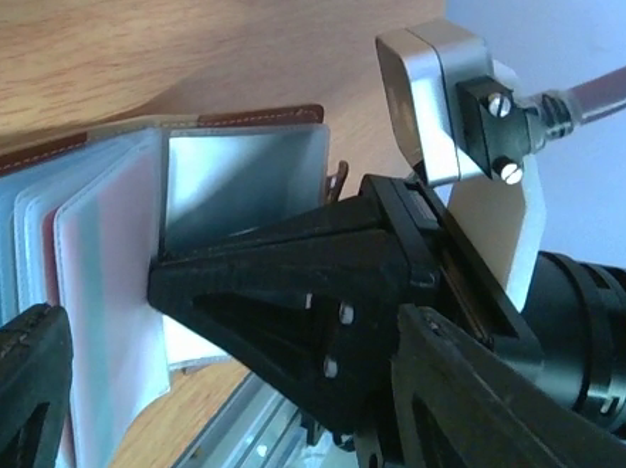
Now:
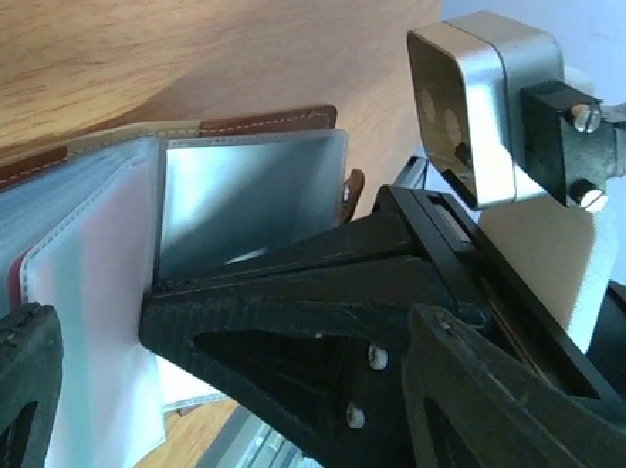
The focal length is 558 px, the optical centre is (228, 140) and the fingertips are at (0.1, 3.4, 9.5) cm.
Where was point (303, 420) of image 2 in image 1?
[287, 372]
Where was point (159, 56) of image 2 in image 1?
[167, 60]
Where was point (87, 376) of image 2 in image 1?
[104, 326]
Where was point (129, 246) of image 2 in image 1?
[138, 217]
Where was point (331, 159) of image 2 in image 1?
[315, 150]
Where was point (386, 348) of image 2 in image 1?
[353, 305]
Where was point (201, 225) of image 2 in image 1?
[201, 204]
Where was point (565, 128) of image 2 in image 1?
[484, 113]
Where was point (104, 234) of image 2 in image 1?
[117, 205]
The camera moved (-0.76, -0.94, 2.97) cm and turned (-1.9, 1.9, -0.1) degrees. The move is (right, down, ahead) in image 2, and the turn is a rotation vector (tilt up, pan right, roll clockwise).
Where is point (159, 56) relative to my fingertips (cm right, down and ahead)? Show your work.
In image 1: (167, 60)
Lens distortion: small, but the parallax is too slight for a reliable depth
Depth by eye ≈ 15.4 cm
Right of the camera = (x − centre x) × depth / focal length = (159 − 228) × 15.4 / 558 = -1.9 cm
Down from the camera = (y − centre y) × depth / focal length = (56 − 140) × 15.4 / 558 = -2.3 cm
From the fingertips = (right, down, depth) − fingertips = (-1.9, -2.3, 15.4) − (0.1, 3.4, 9.5) = (-2.0, -5.7, 5.9) cm
Between the fingers? no
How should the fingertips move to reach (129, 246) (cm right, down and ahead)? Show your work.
In image 1: (138, 217)
Lens distortion: small
With the camera's turn undone = (138, 217) rotated by (1.9, -1.9, 0.1) degrees = (119, 198)
Parallax in y = 198 − 246 = -48 px
Pixels from centre = 198 − 140 = 58 px
Depth = (focal length × move down − pixels from centre × move ahead) / parallax = (558 × (-0.94) − 58 × 2.97) / (-48) = (-524.52 − 172.26) / (-48) = -696.78 / (-48) = 14.5 cm
Right of the camera = (x − centre x) × depth / focal length = (129 − 228) × 14.5 / 558 = -2.6 cm
Down from the camera = (y − centre y) × depth / focal length = (246 − 140) × 14.5 / 558 = 2.8 cm
From the fingertips = (right, down, depth) − fingertips = (-2.6, 2.8, 14.5) − (0.1, 3.4, 9.5) = (-2.7, -0.6, 5.0) cm
Between the fingers? no
